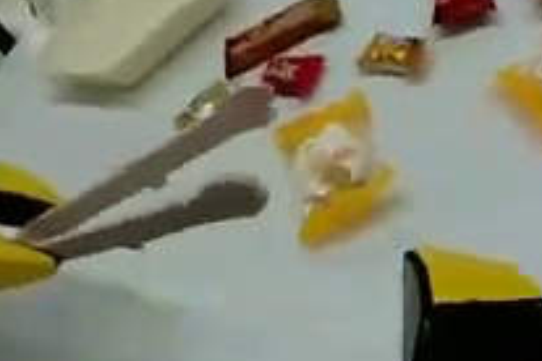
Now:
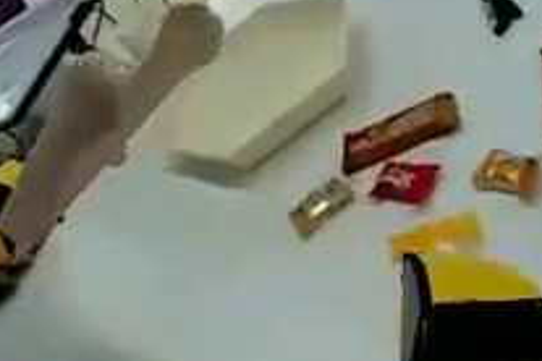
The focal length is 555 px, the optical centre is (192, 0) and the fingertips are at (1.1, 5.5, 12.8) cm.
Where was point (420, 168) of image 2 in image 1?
[303, 60]
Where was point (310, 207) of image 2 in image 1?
[195, 111]
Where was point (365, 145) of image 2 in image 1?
[246, 46]
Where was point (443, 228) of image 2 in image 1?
[330, 113]
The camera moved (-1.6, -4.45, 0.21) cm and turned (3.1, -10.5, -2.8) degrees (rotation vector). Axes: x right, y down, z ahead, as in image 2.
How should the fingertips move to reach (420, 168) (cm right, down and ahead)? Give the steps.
In image 1: (303, 60)
Lens distortion: too large to triangulate
Depth by eye ~ 29.9 cm
Right of the camera ~ 13.5 cm
Down from the camera ~ 10.0 cm
Offset = (right, down, depth) - fingertips = (13.5, 10.0, 29.9) - (1.1, 5.5, 12.8) = (12.4, 4.5, 17.1) cm
Would the fingertips close on that exact spot? no
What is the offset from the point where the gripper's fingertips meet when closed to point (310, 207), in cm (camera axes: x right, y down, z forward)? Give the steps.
In image 1: (195, 111)
Lens distortion: too large to triangulate
Depth by eye ~ 33.6 cm
Right of the camera ~ 7.7 cm
Down from the camera ~ 13.4 cm
Offset = (right, down, depth) - fingertips = (7.7, 13.4, 33.6) - (1.1, 5.5, 12.8) = (6.6, 7.9, 20.8) cm
Would the fingertips close on that exact spot? no
